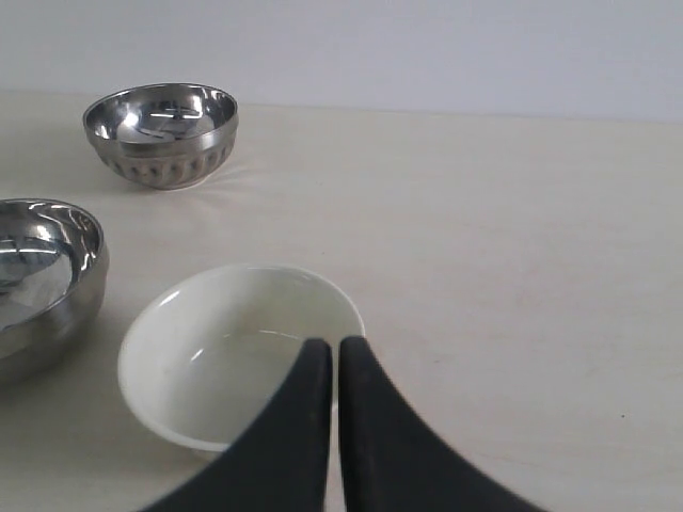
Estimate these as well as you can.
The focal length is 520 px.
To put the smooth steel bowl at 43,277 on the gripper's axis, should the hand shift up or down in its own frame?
down
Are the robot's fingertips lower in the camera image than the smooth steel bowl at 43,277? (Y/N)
Y
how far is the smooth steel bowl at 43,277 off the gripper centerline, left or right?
left 0.195 metres
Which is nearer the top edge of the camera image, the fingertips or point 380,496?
the fingertips
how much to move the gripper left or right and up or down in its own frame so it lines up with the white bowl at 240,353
left 0.062 metres, down 0.121 metres
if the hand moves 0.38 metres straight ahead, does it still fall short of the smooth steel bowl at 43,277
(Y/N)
N
